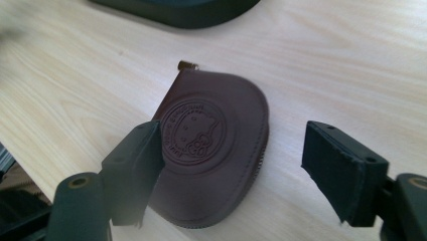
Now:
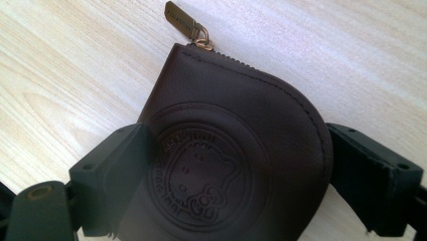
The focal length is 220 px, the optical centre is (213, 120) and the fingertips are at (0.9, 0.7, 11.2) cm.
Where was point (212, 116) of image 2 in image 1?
[201, 95]
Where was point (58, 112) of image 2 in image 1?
[100, 127]
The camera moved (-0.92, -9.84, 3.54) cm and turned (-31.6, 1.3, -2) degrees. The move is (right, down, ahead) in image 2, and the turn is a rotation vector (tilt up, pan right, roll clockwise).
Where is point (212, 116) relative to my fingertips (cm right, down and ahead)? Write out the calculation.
In image 1: (201, 95)
Lens distortion: small
Corrected for the turn = (201, 95) rotated by (31.6, -1.3, 2) degrees = (196, -53)
Shift in y = -53 - 116 = -169 px
Pixels from centre = -53 - 120 = -173 px
Depth = (focal length × move down - pixels from centre × move ahead) / shift = (220 × (-9.84) - (-173) × 3.54) / (-169) = (-2164.8 - (-612.42)) / (-169) = -1552.38 / (-169) = 9.2 cm
Right of the camera = (x - centre x) × depth / focal length = (212 - 213) × 9.2 / 220 = 0.0 cm
Down from the camera = (y - centre y) × depth / focal length = (116 - 120) × 9.2 / 220 = -0.2 cm
Offset = (right, down, depth) - fingertips = (0.0, -0.2, 9.2) - (0.9, 0.7, 11.2) = (-0.9, -0.9, -2.0) cm
Is that point where the fingertips would close? maybe
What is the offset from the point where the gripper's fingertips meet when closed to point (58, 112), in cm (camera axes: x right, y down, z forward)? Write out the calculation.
In image 1: (100, 127)
Lens distortion: small
Corrected for the turn = (100, 127) rotated by (31.6, -1.3, 2) degrees = (77, -12)
Shift in y = -12 - 112 = -124 px
Pixels from centre = -12 - 120 = -132 px
Depth = (focal length × move down - pixels from centre × move ahead) / shift = (220 × (-9.84) - (-132) × 3.54) / (-124) = (-2164.8 - (-467.28)) / (-124) = -1697.52 / (-124) = 13.7 cm
Right of the camera = (x - centre x) × depth / focal length = (58 - 213) × 13.7 / 220 = -9.7 cm
Down from the camera = (y - centre y) × depth / focal length = (112 - 120) × 13.7 / 220 = -0.5 cm
Offset = (right, down, depth) - fingertips = (-9.7, -0.5, 13.7) - (0.9, 0.7, 11.2) = (-10.6, -1.2, 2.5) cm
Is that point where the fingertips would close? no
